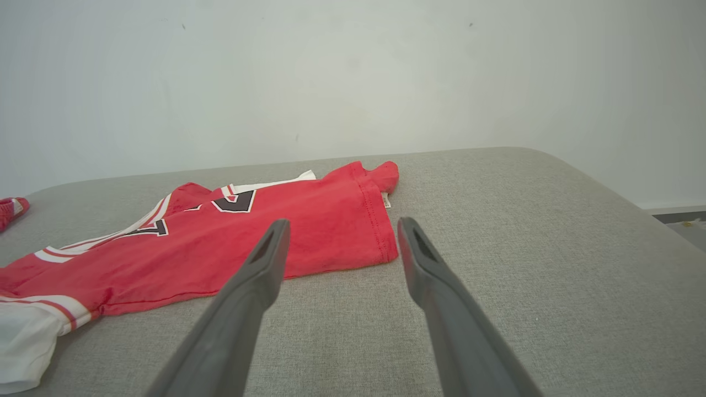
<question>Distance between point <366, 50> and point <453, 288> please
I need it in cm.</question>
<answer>about 60.4 cm</answer>
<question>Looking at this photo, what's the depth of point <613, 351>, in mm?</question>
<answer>about 183 mm</answer>
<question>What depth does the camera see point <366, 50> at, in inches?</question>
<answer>about 21.9 in</answer>
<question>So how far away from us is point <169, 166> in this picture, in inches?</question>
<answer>about 27.2 in</answer>
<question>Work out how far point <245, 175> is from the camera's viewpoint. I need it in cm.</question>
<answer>about 44.7 cm</answer>
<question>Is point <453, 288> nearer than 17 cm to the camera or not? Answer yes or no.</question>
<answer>yes</answer>
